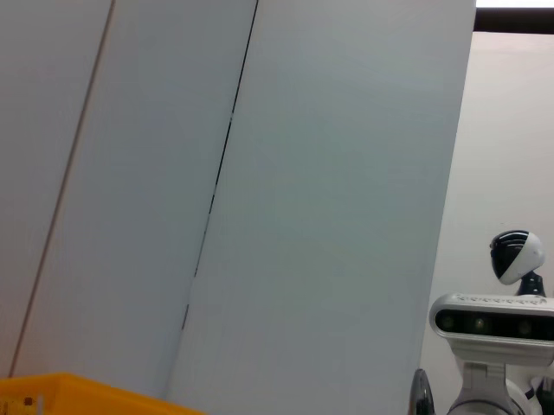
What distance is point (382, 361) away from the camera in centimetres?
85.6

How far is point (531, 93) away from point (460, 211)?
810 mm

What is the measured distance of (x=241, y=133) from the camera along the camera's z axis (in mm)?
994

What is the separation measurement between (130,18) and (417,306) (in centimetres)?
60.5

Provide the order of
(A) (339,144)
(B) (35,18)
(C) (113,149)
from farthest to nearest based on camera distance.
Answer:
(A) (339,144) > (C) (113,149) > (B) (35,18)

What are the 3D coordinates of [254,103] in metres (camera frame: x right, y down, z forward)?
(-0.032, -0.203, 1.003)

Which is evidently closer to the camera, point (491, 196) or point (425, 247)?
point (425, 247)

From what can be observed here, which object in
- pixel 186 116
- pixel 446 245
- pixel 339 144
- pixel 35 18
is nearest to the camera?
pixel 35 18

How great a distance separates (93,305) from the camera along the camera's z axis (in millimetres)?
655

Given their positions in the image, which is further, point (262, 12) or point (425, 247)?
point (262, 12)

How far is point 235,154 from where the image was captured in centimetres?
98.8

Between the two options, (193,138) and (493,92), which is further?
(493,92)

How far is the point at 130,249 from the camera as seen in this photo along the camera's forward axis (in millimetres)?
718

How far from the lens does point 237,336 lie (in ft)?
3.018

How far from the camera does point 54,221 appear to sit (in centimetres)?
56.1

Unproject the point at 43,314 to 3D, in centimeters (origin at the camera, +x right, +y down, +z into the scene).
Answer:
(-24.3, 11.2, 56.8)

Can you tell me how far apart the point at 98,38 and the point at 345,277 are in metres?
0.537

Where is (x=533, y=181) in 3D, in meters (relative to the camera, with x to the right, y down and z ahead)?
(1.393, -0.153, 2.833)

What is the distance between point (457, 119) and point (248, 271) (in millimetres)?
448

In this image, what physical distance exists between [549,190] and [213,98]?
8.050ft

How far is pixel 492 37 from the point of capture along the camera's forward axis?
3159 millimetres

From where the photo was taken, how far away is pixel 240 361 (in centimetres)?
91.1

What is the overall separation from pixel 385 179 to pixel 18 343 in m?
0.620
